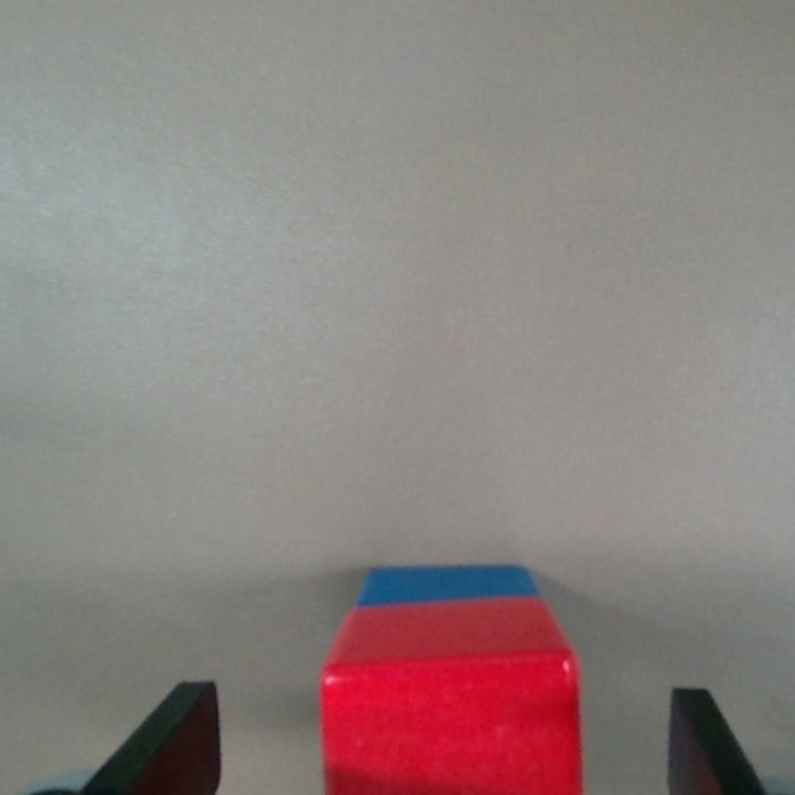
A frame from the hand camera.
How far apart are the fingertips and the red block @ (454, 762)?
About 1.6 centimetres straight-line.

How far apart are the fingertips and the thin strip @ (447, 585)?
About 5.4 centimetres straight-line.

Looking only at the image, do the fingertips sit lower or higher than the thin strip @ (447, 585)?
The fingertips are lower in the image.

